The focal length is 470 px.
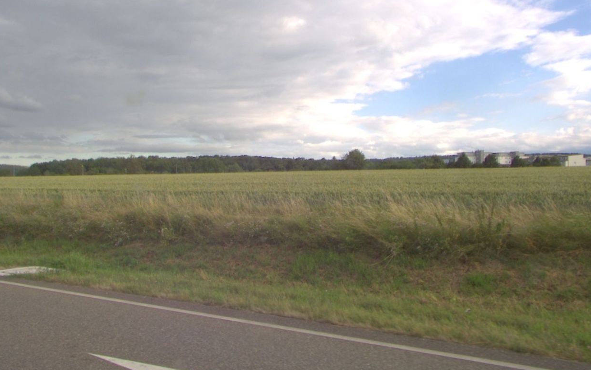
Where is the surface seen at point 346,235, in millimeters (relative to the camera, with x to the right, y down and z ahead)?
(1065, 1035, 10195)

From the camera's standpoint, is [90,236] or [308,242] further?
[90,236]

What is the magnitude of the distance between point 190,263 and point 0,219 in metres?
8.94

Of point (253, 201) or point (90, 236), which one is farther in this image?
point (253, 201)

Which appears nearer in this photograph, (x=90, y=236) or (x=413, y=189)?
(x=90, y=236)

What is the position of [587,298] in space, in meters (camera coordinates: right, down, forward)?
(4.46, 1.69, 7.69)

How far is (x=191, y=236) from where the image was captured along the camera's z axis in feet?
39.8

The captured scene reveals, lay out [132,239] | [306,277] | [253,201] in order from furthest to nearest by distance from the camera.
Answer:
[253,201]
[132,239]
[306,277]

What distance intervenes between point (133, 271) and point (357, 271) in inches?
200

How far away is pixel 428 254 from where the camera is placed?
9.47 meters

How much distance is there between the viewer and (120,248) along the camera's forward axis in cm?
1248

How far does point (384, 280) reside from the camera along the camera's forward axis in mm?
9011

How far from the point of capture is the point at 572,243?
8.89 metres

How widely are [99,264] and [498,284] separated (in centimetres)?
832

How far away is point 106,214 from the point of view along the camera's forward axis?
1387cm

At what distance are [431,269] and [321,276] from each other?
6.82 ft

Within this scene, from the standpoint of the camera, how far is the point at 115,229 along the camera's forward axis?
13126mm

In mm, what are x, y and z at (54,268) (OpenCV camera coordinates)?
(-5441, 1808, 10096)

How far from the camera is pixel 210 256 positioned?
36.5 ft

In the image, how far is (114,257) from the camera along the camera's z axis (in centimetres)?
1210

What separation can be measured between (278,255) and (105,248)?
548 centimetres

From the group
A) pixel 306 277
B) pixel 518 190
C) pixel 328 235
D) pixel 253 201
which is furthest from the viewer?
pixel 253 201

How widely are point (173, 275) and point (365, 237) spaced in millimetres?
4158
